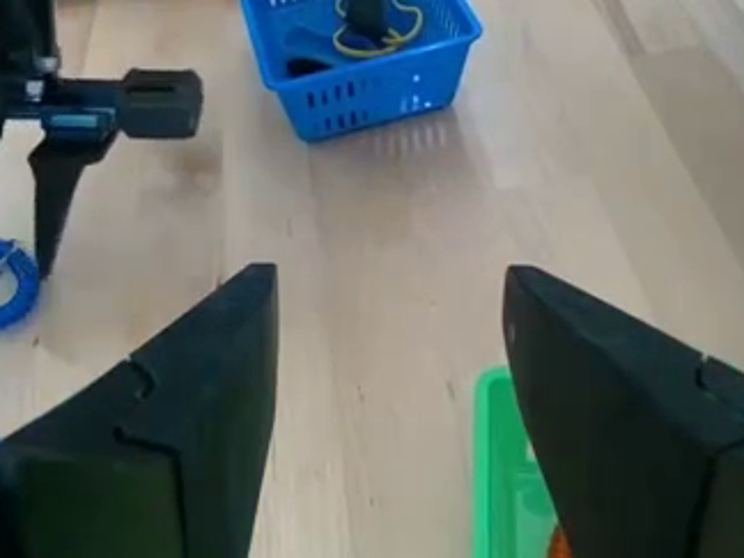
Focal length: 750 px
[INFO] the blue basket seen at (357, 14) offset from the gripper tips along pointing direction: 0.358m
